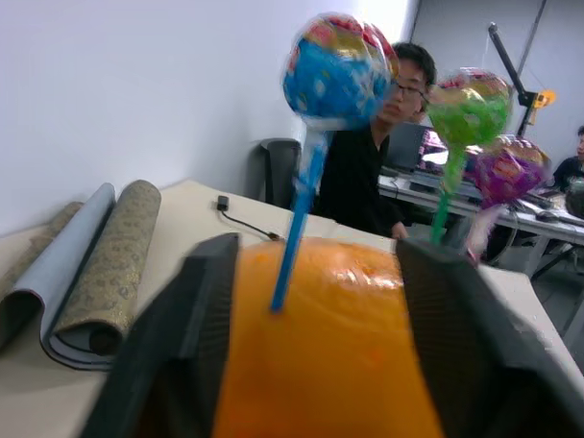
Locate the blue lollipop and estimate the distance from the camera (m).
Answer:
[336,60], 0.102 m

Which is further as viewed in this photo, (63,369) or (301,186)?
(63,369)

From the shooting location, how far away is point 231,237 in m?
0.099

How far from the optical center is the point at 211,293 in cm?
7.0

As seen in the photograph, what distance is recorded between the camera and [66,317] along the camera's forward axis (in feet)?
1.119

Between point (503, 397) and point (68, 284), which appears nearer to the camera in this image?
point (503, 397)

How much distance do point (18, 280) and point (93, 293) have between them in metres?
0.064

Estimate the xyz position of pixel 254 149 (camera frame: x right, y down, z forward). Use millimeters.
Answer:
(-111, -203, 1108)

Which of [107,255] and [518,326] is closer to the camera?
[518,326]

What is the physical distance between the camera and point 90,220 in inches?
20.90

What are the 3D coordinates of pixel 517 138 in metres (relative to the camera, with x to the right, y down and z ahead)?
(0.086, -0.031, 0.144)

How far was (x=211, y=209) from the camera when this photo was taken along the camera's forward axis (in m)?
0.778

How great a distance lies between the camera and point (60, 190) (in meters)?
0.592

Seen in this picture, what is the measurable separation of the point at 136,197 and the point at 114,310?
29.8 centimetres

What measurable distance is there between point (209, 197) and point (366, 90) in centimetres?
76.7

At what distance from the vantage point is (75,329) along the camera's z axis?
349 millimetres

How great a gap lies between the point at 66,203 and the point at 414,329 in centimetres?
65.9

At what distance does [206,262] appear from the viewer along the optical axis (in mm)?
78
